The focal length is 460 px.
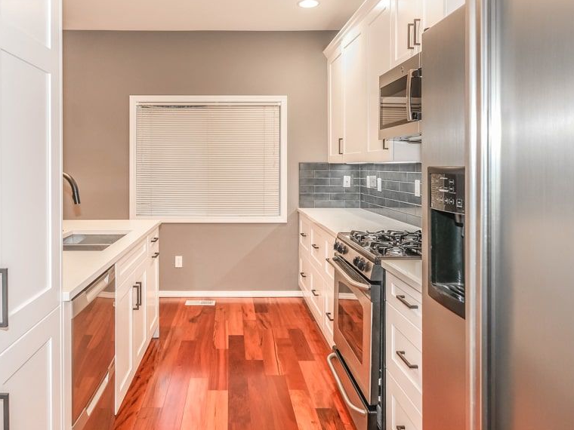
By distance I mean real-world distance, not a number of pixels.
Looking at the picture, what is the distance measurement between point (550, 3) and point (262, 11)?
3.35 metres

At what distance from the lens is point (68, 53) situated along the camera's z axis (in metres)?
4.36

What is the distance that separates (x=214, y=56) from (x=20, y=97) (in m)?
3.55

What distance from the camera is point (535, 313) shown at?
992 mm

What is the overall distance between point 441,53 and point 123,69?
389 cm

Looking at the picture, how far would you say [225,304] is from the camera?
4.54 m

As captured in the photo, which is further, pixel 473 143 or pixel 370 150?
pixel 370 150

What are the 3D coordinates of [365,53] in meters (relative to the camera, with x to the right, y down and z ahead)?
(0.55, -1.14, 3.19)

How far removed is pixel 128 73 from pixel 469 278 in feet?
13.7

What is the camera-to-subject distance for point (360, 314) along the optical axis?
7.79 ft

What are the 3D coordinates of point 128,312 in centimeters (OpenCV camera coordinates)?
(-87, 53, 254)

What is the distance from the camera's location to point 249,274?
187 inches

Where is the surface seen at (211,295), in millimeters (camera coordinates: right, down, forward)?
(-768, 795, 4720)

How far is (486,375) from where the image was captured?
3.81ft

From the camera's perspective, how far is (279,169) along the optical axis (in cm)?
468

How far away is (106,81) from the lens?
444 centimetres

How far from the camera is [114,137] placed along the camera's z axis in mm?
4524

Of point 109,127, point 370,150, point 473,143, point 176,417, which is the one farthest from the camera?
point 109,127

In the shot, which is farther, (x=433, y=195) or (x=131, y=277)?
(x=131, y=277)

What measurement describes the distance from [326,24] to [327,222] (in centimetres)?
203

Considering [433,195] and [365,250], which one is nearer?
[433,195]

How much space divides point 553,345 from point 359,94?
2.68 meters

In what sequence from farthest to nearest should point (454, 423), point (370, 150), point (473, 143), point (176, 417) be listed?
1. point (370, 150)
2. point (176, 417)
3. point (454, 423)
4. point (473, 143)
